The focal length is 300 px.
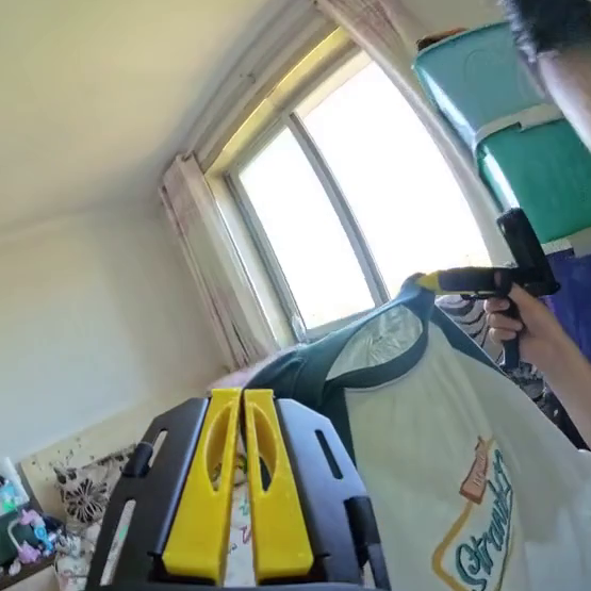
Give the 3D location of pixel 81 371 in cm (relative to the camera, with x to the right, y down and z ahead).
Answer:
(-210.2, 63.7, 238.5)

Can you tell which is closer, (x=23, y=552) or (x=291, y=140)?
(x=23, y=552)

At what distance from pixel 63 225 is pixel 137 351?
1.750 metres

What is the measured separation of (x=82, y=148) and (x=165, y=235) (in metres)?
1.497

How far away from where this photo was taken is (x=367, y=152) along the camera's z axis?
7.521 ft

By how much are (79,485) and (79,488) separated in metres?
0.028

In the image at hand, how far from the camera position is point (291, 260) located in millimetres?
2992

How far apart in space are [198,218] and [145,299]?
3.473ft

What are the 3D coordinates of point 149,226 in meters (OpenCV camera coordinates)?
(-1.713, -0.923, 3.393)

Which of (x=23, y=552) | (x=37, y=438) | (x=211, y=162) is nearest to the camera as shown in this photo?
(x=23, y=552)

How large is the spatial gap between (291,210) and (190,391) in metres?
2.123

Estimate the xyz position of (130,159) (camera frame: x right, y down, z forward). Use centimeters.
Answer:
(-156.6, -149.0, 267.3)

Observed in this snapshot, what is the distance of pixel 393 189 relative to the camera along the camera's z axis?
222.9 centimetres

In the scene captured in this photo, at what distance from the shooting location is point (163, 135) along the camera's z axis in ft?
8.664

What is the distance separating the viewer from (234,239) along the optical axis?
3035mm

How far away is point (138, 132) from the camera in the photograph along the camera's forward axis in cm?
240.7

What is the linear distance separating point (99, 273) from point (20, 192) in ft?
4.017

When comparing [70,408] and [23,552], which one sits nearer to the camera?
[23,552]

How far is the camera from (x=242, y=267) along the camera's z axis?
9.741 ft

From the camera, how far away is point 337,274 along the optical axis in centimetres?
268.2

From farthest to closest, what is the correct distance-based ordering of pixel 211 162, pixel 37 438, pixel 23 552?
pixel 211 162 → pixel 37 438 → pixel 23 552

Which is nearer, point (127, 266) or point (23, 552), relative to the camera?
point (23, 552)

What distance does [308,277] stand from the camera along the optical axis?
2.894 m
